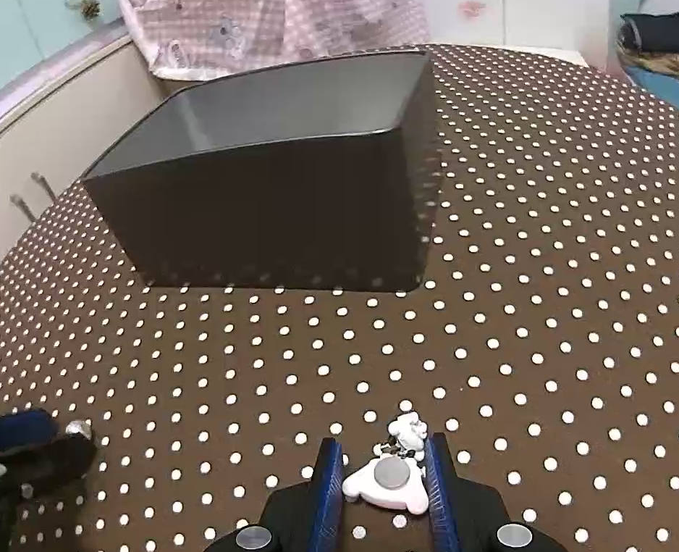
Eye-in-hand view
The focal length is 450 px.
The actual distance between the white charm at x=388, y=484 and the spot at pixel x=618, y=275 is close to 12.3 cm.
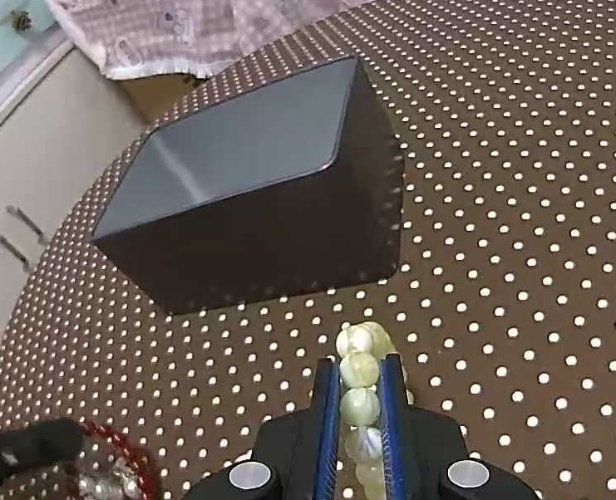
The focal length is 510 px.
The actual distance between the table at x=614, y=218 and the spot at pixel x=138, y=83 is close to 118.1 cm.
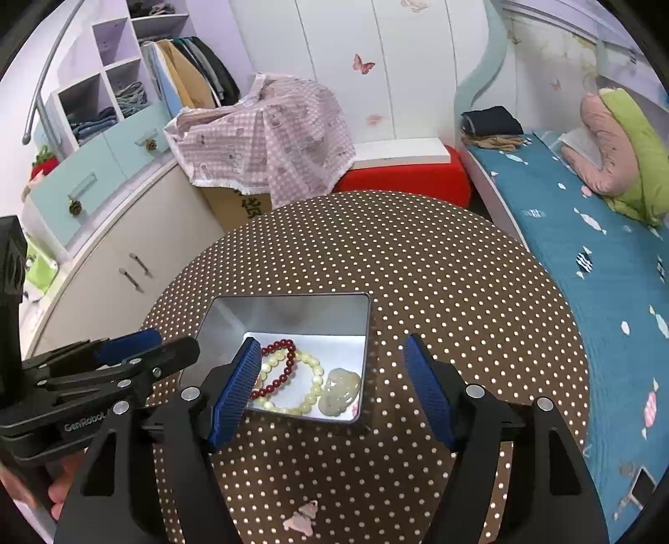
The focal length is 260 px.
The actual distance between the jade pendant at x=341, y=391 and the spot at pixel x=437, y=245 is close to 20.1 cm.
